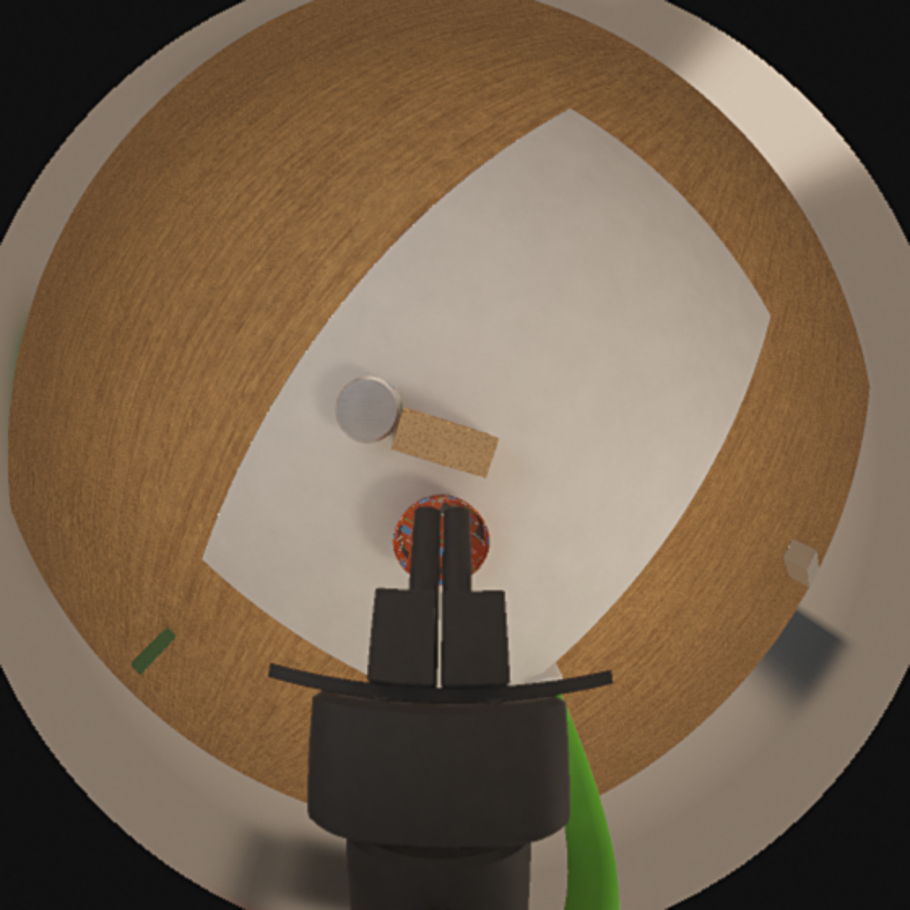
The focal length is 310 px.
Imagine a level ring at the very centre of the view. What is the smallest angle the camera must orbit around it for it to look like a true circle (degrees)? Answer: 9 deg
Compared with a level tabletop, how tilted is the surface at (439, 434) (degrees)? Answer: 0 deg
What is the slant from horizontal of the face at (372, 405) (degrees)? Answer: 0 deg
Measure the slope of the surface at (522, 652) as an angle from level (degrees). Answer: 0 deg
